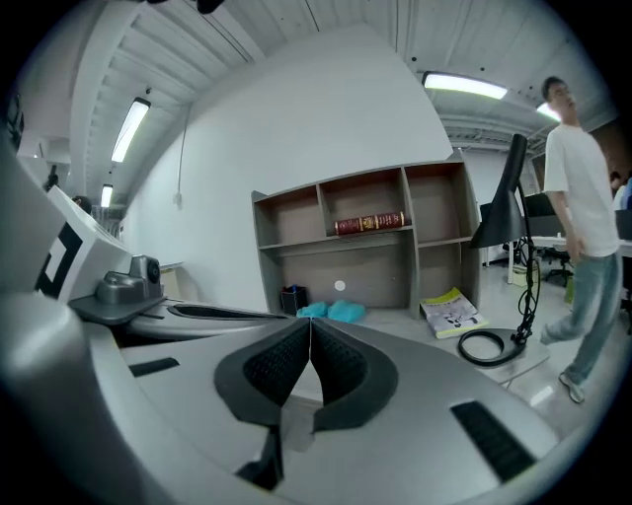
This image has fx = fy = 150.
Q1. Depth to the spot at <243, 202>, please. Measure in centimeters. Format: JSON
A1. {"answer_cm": 79.4}

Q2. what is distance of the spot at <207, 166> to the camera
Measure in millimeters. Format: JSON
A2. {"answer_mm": 901}

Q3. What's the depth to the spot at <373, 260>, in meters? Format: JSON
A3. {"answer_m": 0.602}

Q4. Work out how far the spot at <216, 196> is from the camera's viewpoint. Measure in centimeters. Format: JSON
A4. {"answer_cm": 87.2}

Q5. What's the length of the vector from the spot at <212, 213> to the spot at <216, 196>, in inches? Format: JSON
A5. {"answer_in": 4.7}

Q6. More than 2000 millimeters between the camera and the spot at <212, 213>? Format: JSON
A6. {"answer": false}

